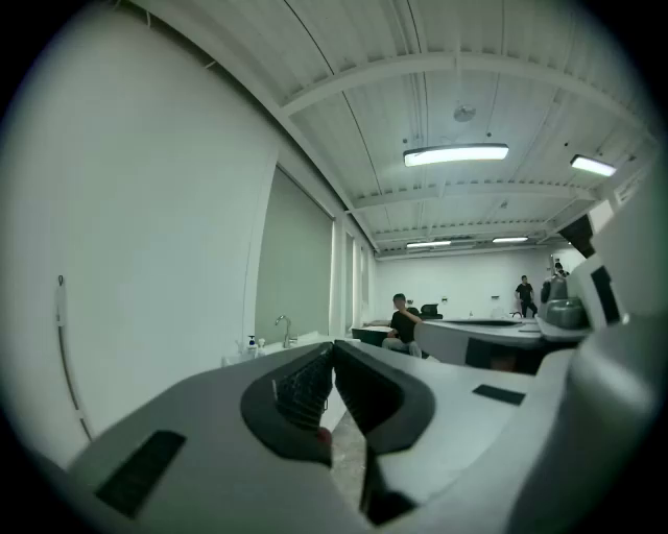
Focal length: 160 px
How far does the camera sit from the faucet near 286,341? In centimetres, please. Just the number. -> 111
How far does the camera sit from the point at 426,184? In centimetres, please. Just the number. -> 203
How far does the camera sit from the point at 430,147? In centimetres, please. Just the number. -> 115
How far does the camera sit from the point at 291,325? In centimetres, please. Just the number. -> 156
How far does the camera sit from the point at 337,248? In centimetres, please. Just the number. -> 252
